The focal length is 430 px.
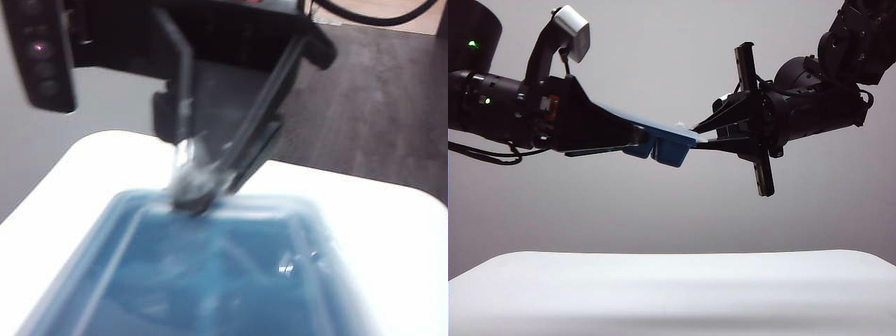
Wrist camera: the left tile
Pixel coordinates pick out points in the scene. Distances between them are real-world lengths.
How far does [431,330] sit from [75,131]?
2.988 feet

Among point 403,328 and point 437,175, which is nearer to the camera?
point 403,328

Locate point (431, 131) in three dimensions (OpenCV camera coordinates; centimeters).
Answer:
(88.9, -15.6, 181.2)

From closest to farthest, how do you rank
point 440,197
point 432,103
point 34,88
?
1. point 34,88
2. point 440,197
3. point 432,103

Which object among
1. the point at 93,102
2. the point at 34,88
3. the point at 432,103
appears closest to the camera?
the point at 34,88

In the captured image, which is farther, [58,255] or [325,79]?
[325,79]

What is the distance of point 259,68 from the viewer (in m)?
0.171

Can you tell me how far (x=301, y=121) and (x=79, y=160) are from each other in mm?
1454

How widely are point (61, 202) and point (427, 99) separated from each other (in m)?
1.997

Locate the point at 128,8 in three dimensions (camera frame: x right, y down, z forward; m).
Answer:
(-0.041, -0.069, 0.190)

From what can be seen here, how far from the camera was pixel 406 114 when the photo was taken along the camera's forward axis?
6.352 feet

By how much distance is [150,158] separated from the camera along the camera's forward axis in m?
0.542

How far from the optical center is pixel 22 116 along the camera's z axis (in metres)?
0.876

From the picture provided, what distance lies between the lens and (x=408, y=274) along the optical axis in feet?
1.268

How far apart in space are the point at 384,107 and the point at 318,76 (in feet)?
1.361

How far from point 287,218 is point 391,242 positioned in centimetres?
10.6

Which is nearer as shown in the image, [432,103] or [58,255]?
[58,255]

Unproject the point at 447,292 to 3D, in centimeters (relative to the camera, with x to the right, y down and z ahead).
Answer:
(19.7, 11.0, 36.9)

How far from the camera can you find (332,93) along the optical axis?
6.896 feet

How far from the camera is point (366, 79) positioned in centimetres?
224.2

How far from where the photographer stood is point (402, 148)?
1.707 m

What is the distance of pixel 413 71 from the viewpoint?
233.1 cm

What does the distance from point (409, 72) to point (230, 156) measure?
95.85 inches
